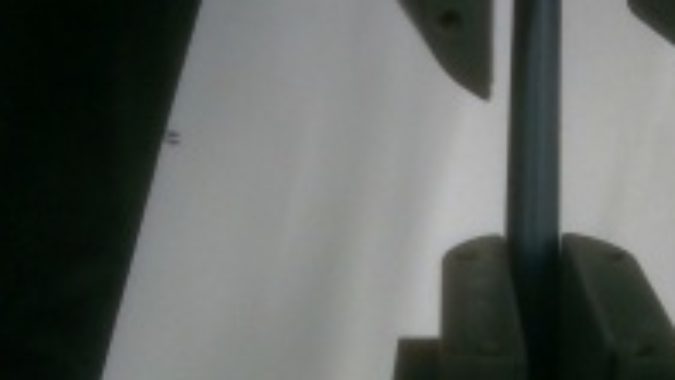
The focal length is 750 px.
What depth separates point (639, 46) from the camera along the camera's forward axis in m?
0.172

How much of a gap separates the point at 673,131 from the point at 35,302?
0.514ft

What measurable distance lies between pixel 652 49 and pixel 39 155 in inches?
5.68

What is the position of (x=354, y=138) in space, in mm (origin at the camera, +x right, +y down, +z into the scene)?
(5, -12, 174)

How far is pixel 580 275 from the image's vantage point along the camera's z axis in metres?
0.083

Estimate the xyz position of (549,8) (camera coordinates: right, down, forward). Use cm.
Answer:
(2.5, -2.1, 8.6)

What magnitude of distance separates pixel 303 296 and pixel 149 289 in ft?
0.112

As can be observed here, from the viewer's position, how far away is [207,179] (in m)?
0.175

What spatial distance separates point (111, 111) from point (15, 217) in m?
0.033

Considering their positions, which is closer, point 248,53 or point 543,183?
point 543,183

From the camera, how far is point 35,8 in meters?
0.180

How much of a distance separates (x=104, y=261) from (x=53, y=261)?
12mm

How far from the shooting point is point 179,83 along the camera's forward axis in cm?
18.0

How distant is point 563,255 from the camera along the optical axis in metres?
0.089

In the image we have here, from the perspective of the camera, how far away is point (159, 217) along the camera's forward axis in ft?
0.576

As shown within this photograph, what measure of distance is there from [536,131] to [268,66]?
0.320 feet

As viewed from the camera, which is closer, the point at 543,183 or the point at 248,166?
the point at 543,183

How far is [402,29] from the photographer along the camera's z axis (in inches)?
6.83

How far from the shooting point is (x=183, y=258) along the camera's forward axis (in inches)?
6.89

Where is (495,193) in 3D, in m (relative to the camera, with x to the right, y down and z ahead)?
(0.037, 0.001, 0.173)
